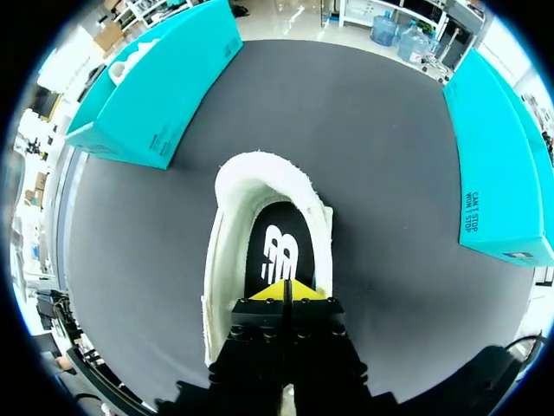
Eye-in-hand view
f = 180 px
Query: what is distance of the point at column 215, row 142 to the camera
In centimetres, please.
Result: 20.9 centimetres
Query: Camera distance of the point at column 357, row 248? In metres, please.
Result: 0.175 metres
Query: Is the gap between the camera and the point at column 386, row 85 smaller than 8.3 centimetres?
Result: no
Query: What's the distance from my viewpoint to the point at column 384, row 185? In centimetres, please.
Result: 18.1 centimetres
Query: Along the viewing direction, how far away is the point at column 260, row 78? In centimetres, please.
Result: 22.2 centimetres
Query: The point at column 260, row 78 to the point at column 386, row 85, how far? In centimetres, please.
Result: 19.9 centimetres
